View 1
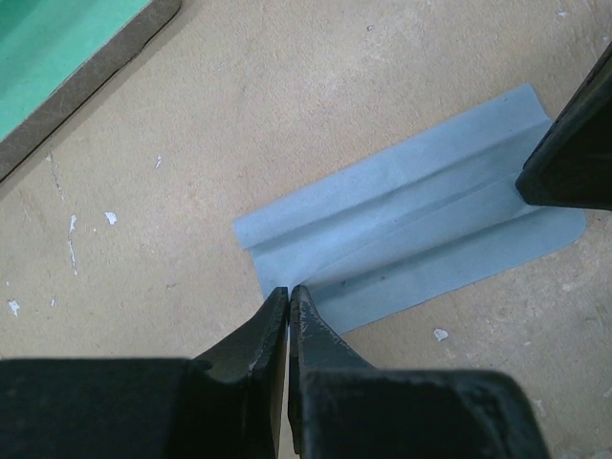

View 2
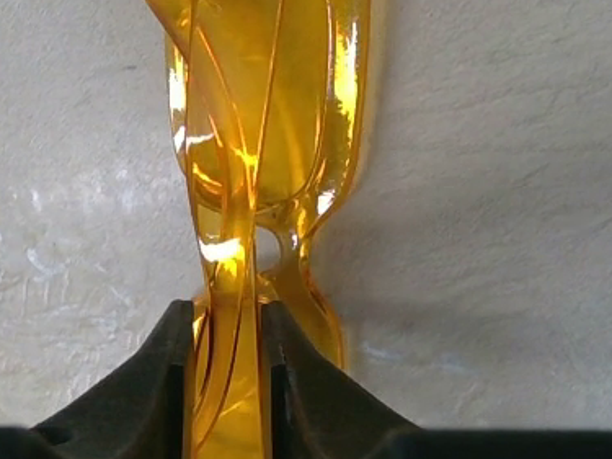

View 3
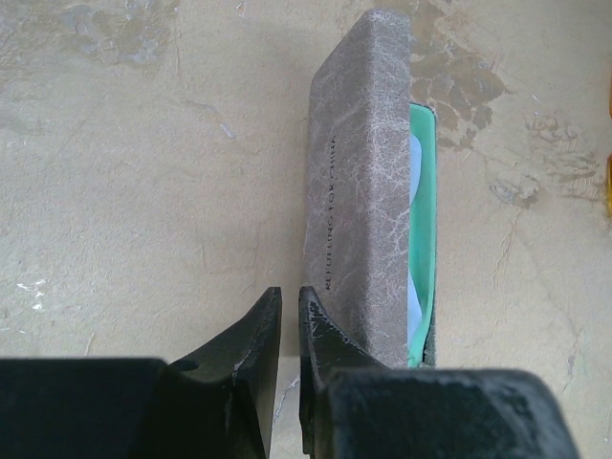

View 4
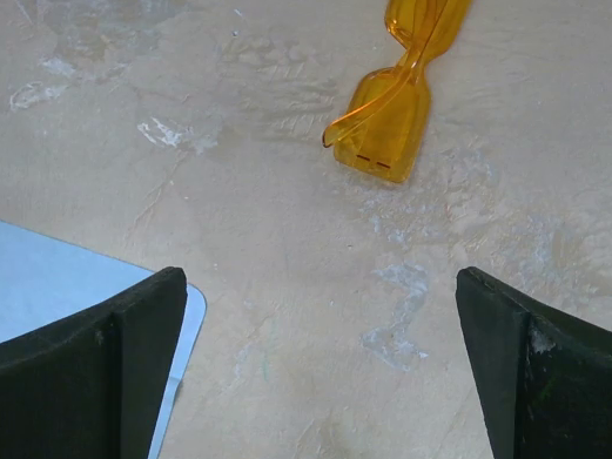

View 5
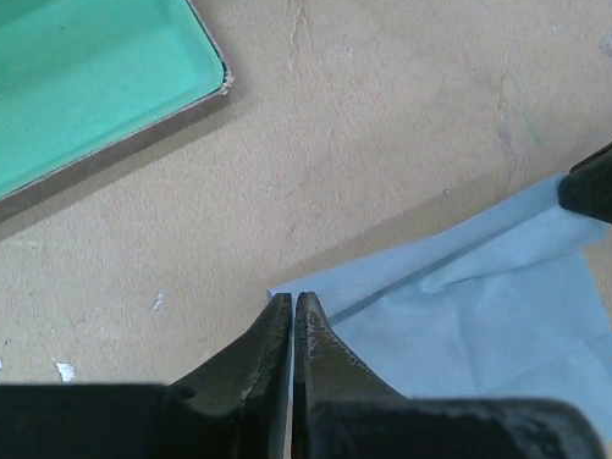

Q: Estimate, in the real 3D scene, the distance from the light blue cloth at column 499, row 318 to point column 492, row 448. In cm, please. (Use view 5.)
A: 16.9
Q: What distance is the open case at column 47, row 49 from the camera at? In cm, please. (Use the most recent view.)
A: 16.7
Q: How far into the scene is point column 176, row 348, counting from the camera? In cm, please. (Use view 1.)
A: 17.6
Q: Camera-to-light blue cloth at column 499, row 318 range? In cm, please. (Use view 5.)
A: 18.6
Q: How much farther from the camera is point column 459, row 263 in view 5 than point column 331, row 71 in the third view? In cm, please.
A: 2.6
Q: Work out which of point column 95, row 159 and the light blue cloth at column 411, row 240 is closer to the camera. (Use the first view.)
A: light blue cloth at column 411, row 240
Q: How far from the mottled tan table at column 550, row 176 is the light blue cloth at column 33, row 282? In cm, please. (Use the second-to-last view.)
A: 29.6
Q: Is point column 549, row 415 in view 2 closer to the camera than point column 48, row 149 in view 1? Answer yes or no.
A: Yes.
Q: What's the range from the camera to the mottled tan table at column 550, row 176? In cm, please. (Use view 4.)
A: 26.0
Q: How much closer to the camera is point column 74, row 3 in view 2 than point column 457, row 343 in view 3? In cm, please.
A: 8.4
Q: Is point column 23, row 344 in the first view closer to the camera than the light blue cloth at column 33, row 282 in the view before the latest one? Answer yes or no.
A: Yes.
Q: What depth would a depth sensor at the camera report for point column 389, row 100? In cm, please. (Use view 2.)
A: 14.2
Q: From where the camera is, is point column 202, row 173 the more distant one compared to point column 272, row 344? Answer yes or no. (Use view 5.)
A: Yes.
